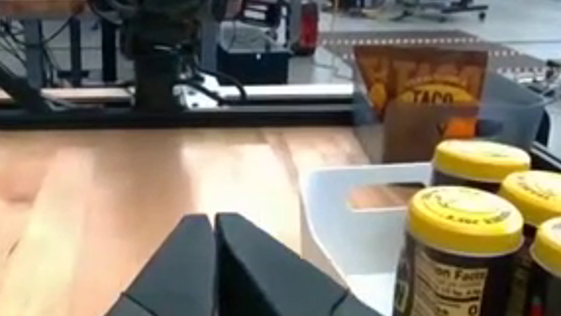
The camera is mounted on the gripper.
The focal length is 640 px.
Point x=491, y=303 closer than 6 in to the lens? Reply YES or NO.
NO.
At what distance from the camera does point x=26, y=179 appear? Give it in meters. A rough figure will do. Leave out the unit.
0.57
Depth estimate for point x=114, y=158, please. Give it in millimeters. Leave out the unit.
640
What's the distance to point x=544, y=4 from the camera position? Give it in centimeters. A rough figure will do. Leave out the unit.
532
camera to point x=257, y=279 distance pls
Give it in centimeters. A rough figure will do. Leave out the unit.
8
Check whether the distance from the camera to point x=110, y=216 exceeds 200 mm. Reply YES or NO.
YES.
